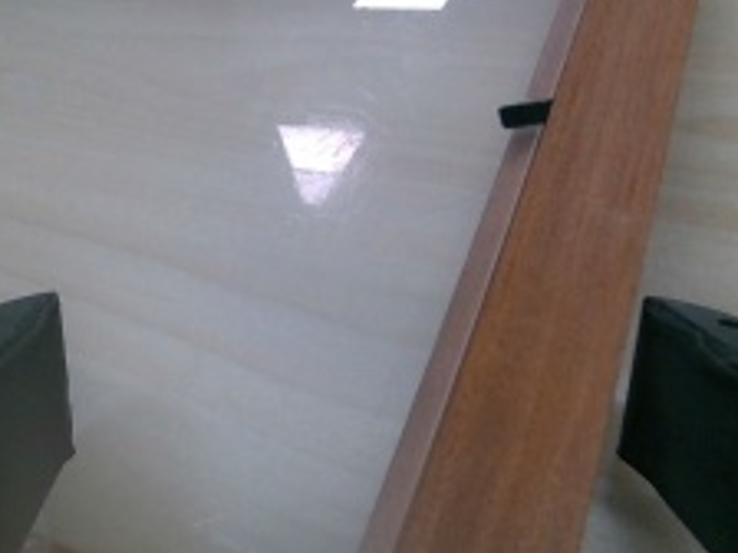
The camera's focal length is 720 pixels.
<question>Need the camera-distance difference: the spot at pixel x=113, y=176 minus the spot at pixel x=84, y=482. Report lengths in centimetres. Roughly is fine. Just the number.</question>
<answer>4</answer>
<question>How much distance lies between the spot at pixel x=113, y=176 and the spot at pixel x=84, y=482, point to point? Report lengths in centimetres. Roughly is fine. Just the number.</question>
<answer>8</answer>
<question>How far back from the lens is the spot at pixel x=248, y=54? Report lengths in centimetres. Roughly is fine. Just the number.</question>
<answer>18</answer>
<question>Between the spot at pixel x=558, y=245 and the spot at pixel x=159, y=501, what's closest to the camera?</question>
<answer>spot at pixel x=558, y=245</answer>
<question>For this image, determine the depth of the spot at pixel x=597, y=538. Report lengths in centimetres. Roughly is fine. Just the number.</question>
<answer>12</answer>
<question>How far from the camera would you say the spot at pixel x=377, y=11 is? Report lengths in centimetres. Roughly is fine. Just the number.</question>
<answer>18</answer>
